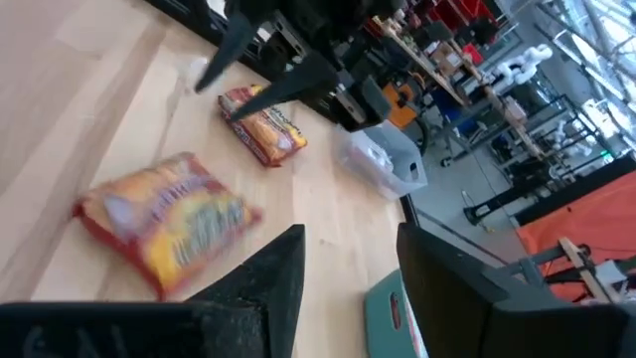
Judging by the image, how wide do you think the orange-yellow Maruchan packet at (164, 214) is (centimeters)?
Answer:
11
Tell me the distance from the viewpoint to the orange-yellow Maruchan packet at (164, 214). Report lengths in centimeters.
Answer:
28
